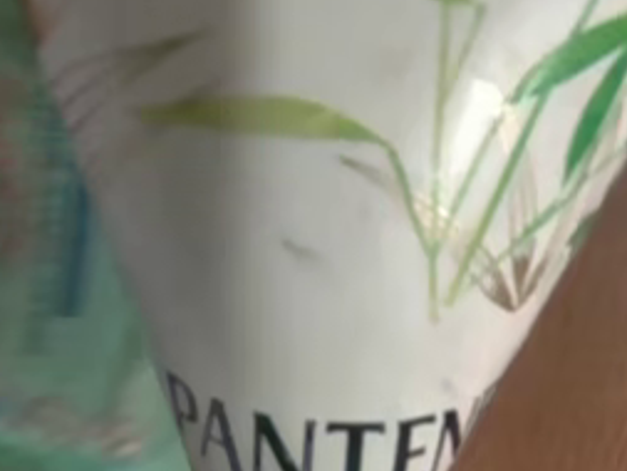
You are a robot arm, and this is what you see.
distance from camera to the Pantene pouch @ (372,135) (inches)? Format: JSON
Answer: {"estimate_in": 2.1}
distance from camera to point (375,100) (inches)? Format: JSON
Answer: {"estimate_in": 2.1}
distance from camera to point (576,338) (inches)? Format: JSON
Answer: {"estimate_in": 8.0}
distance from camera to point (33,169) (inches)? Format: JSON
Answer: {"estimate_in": 7.0}
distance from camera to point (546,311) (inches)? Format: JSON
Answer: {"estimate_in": 8.0}
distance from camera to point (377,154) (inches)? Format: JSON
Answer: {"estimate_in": 2.1}
